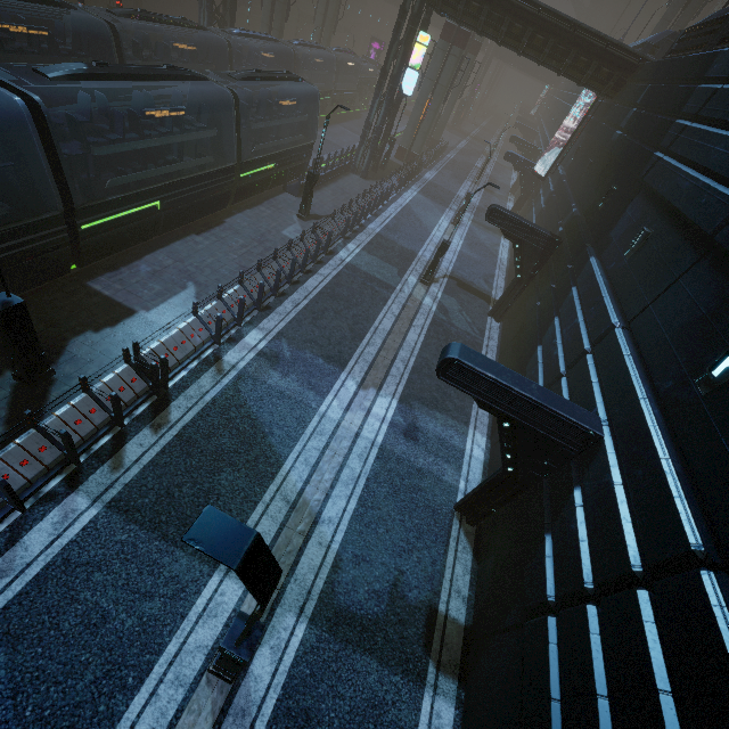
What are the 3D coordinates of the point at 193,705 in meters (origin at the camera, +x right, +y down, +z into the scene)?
(-2.98, 5.92, 6.33)

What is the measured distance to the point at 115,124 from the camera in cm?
1145

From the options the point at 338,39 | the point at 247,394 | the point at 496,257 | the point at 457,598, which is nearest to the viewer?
the point at 457,598

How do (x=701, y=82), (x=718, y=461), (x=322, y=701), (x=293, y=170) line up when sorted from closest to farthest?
(x=718, y=461)
(x=322, y=701)
(x=701, y=82)
(x=293, y=170)

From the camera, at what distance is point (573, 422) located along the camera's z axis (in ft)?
24.3

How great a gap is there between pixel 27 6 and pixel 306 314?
34.8 m

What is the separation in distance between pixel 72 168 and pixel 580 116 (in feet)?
102

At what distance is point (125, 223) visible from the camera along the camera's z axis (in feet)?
41.7

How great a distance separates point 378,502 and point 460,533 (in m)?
2.54

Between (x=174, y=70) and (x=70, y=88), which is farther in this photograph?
(x=70, y=88)

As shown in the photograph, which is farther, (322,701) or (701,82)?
(701,82)

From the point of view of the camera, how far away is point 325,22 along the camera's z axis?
3931cm

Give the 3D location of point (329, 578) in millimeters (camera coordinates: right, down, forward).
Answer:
(-804, 4944, 8438)

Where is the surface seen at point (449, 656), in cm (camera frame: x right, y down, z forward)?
(191, 657, 820)

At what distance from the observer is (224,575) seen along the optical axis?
7.77 m

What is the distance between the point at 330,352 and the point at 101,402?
280 inches

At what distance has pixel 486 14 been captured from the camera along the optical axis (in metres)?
20.2

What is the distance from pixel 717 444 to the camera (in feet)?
17.7

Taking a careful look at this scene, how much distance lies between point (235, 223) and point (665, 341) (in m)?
16.9

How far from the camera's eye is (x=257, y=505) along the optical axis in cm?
898

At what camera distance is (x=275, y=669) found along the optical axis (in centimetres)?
704

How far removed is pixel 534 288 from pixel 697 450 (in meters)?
12.4

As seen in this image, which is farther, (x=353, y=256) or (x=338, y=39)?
(x=338, y=39)
